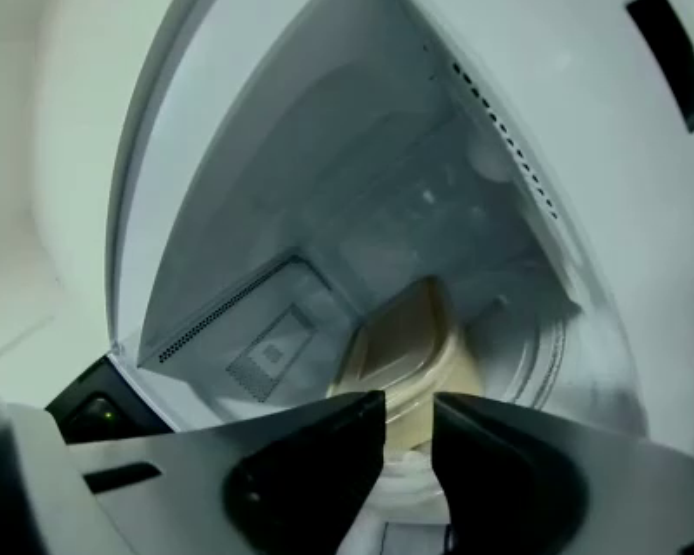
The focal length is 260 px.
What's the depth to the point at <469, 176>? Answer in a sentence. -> Seen from the camera, the point at <469, 176> lies at a depth of 26 cm.
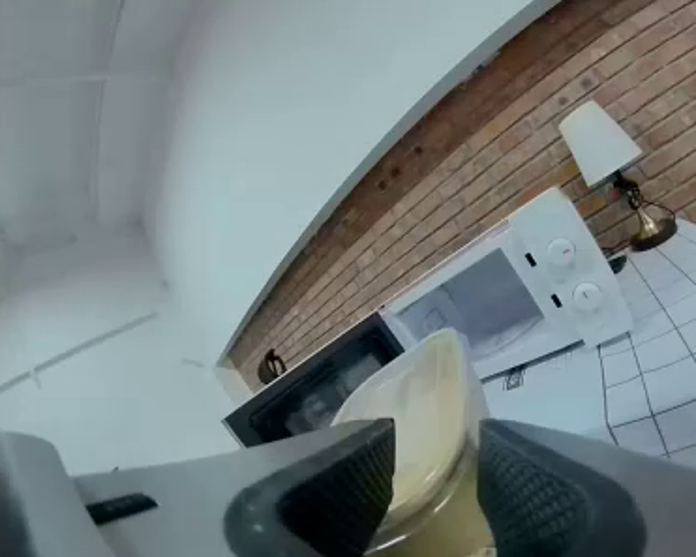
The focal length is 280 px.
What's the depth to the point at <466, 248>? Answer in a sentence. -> Seen from the camera, the point at <466, 248> lies at a depth of 44 cm.
